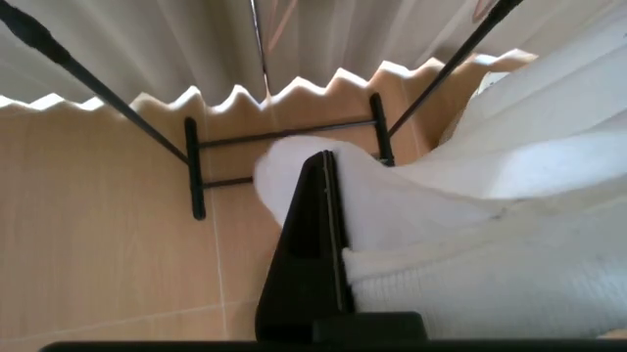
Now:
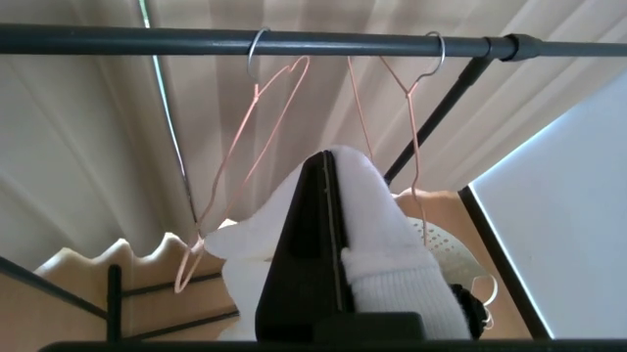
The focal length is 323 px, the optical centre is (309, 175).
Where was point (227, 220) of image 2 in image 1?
[298, 78]
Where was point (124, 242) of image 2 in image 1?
[196, 91]
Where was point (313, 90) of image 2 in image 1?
out of view
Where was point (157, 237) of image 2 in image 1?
[227, 88]
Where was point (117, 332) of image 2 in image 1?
[198, 179]
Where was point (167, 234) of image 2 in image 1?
[236, 86]
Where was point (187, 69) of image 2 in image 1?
out of view
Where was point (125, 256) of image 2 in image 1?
[198, 105]
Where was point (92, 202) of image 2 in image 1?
[162, 38]
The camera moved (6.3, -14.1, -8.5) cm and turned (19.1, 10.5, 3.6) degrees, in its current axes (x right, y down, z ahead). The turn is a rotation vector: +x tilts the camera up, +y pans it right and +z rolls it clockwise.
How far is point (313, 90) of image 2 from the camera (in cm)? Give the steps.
Match in image 1: out of view, so can't triangulate
Depth by eye: about 83.0 cm
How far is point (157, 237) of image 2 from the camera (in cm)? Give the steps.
Match in image 1: (227, 88)
Lens distortion: small
Corrected for the turn = (227, 88) rotated by (-19.1, -10.5, -3.6) degrees = (161, 203)
Disparity in y = 203 - 237 = -34 px
Pixels from centre = 203 - 175 = 28 px
Depth = (focal length * move down - pixels from centre * move ahead) / disparity = (323 * (-14.1) - 28 * (-8.5)) / (-34) = (-4554.3 - (-238)) / (-34) = -4316.3 / (-34) = 127.0 cm
